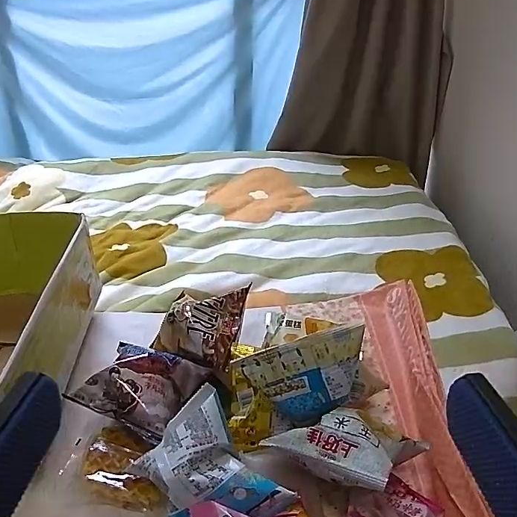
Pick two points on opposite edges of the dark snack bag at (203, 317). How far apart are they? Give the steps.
Physical span ≈ 8.1 cm
Edges: (171, 305), (240, 331)
Span in pixels = sqrt((240 - 171)^2 + (331 - 305)^2) = 74 px
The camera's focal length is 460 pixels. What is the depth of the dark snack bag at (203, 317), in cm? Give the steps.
Distance = focal length * physical span / span in pixels = 460 * 8.1 / 74 = 50.4 cm
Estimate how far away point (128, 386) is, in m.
0.412
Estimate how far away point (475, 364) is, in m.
0.720
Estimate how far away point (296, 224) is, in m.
1.136
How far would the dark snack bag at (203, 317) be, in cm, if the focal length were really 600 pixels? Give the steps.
Distance = focal length * physical span / span in pixels = 600 * 8.1 / 74 = 65.7 cm
